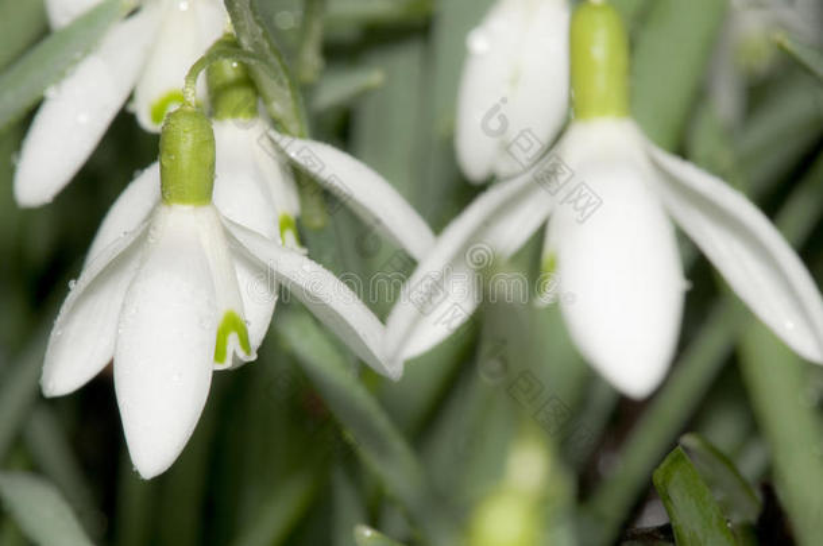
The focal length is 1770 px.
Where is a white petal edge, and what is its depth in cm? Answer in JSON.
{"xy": [166, 344], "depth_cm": 14.7}
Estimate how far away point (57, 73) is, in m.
0.169
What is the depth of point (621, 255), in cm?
14.3
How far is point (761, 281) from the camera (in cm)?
15.3
